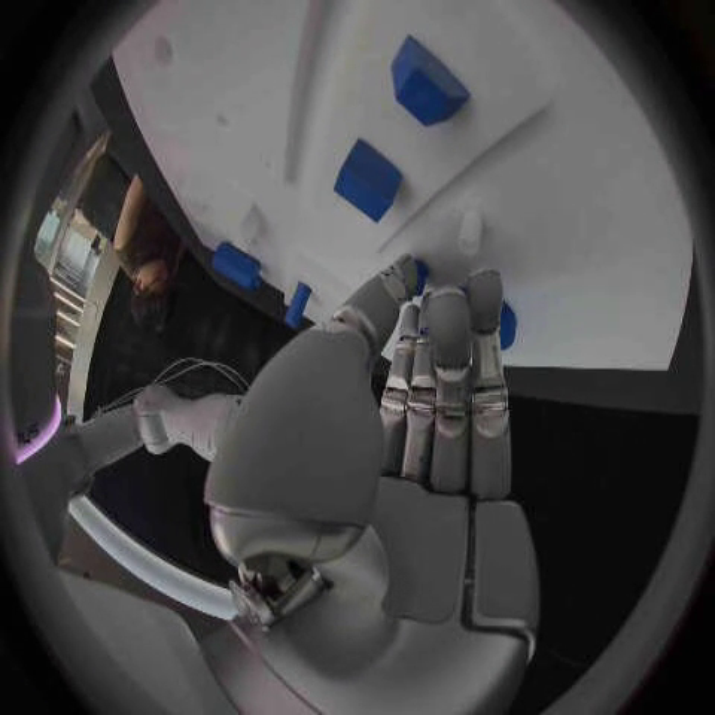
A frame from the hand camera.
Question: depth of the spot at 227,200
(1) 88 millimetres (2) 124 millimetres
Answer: (2) 124 millimetres

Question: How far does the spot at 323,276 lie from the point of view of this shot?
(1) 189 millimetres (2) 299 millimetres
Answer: (1) 189 millimetres

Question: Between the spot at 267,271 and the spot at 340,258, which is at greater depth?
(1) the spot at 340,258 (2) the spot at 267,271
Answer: (2) the spot at 267,271

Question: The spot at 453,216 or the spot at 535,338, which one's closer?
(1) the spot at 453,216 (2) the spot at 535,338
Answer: (1) the spot at 453,216

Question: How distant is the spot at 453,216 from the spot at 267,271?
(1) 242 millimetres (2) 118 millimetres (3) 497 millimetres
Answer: (1) 242 millimetres

